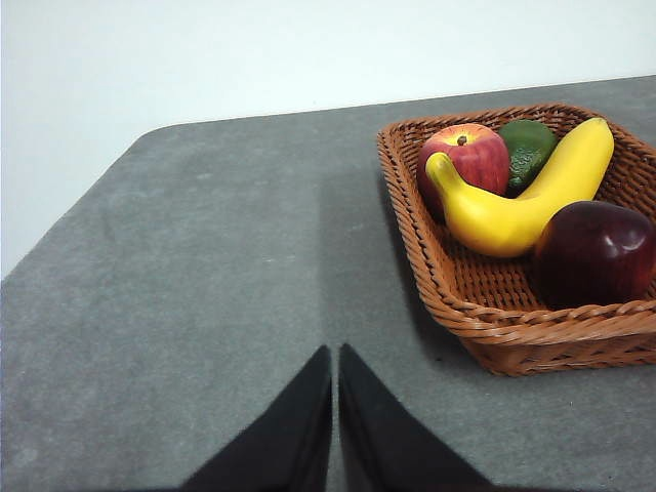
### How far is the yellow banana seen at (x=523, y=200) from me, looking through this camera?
Around 12.2 in

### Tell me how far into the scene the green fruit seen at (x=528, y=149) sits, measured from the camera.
Around 14.7 in

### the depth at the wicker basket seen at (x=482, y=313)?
Around 8.2 in

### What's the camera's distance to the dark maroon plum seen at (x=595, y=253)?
Around 9.7 in

